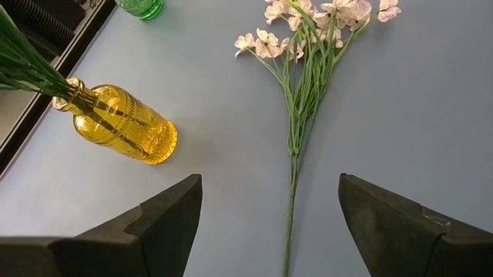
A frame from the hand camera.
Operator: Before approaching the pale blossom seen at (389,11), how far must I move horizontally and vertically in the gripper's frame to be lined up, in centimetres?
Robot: Shift 13.1 cm right and 9.3 cm up.
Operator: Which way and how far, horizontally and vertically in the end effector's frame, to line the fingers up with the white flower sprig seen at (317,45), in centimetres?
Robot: You'd move 6.5 cm right and 6.0 cm up.
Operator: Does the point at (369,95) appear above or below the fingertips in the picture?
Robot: In the picture, the point at (369,95) is above the fingertips.
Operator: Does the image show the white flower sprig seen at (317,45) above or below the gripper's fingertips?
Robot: In the image, the white flower sprig seen at (317,45) is above the gripper's fingertips.
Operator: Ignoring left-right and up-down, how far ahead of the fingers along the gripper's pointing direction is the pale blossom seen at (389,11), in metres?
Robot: Approx. 0.182 m.
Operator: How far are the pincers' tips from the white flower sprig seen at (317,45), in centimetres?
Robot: Estimated at 21.4 cm.
